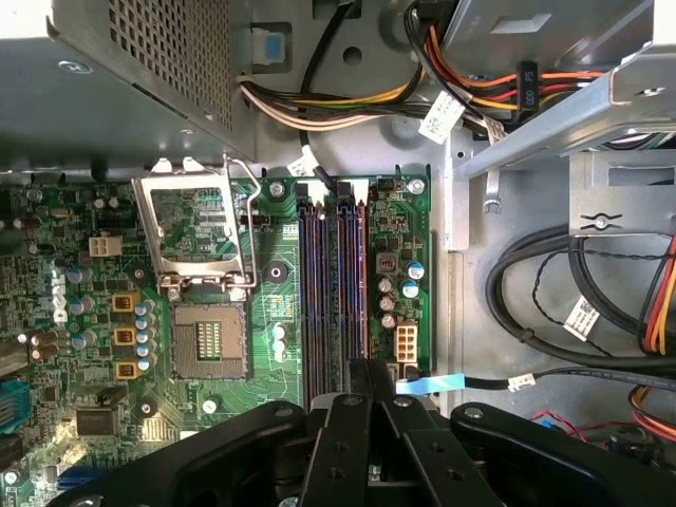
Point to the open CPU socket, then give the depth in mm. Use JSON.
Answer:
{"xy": [206, 338], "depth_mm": 224}

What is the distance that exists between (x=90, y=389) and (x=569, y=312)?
0.883ft

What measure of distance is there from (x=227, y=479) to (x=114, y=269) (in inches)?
6.59

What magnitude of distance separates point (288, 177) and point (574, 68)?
14.7 centimetres

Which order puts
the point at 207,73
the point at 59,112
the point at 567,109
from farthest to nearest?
the point at 207,73, the point at 59,112, the point at 567,109

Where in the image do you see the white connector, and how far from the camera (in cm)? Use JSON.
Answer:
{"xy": [401, 342], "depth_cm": 21.0}

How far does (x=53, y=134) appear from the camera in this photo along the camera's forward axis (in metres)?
0.151

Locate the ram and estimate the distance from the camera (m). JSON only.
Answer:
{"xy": [364, 286], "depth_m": 0.208}

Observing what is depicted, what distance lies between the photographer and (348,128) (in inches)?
8.77

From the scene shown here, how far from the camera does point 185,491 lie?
0.268 feet

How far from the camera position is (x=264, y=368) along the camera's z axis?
225mm

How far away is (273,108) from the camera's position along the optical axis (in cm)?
20.5

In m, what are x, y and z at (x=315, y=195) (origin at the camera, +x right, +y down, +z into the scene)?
(-0.011, -0.030, 0.201)

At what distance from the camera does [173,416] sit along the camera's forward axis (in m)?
0.229

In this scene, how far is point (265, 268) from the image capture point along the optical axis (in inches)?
8.69

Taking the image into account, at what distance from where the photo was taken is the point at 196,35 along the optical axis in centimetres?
14.5

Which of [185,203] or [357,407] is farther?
[185,203]

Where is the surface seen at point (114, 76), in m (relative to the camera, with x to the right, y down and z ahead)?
(-0.052, -0.042, 0.096)

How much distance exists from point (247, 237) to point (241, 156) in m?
0.041
